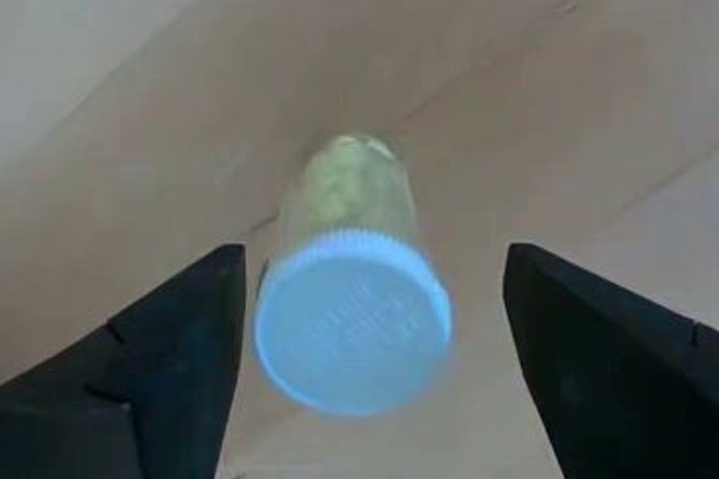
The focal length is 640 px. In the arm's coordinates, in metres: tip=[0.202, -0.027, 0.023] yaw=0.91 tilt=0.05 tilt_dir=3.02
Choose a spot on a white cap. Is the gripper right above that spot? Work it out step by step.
White cap: at (354, 311)
Going straight down, the gripper lands at: (372, 277)
Offset right in the image ≈ -0.003 m
Offset up in the image ≈ 0.008 m (measured parallel to the ground, though from here the point appears below the landing spot)
Image right, in the arm's axes = (cos(yaw), sin(yaw)) = (cos(0.91), sin(0.91)) = (0.614, 0.790)
Image up, in the arm's axes = (-sin(yaw), cos(yaw)) = (-0.790, 0.614)
Move = offset right × image right + offset up × image up = -0.003 × (0.614, 0.790) + 0.008 × (-0.790, 0.614) = (-0.008, 0.003) m
New position = tip + move = (0.202, -0.027) + (-0.008, 0.003) = (0.194, -0.024) m
Distance to move = √((-0.008)² + 0.003²) = 0.009 m
Lined up (within 0.02 m)? 0.009 < 0.02, so yes
